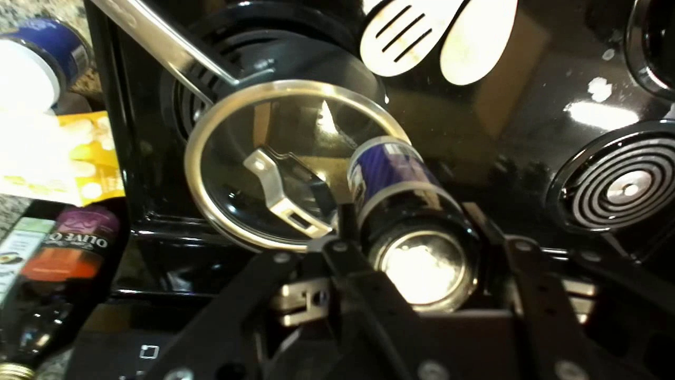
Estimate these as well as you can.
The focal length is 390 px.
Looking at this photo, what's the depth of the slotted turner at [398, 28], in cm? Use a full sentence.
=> Seen from the camera, the slotted turner at [398, 28] lies at a depth of 35.0 centimeters.
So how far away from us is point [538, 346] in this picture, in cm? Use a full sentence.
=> Along the camera's viewing axis, point [538, 346] is 7.6 centimeters out.
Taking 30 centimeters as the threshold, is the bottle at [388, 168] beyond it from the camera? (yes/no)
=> no
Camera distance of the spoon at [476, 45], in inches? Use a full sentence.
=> The distance between the lens and the spoon at [476, 45] is 14.2 inches.
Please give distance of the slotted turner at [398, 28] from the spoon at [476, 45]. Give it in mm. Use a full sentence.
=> The slotted turner at [398, 28] and the spoon at [476, 45] sit about 76 millimeters from each other.
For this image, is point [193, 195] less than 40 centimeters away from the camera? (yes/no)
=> yes
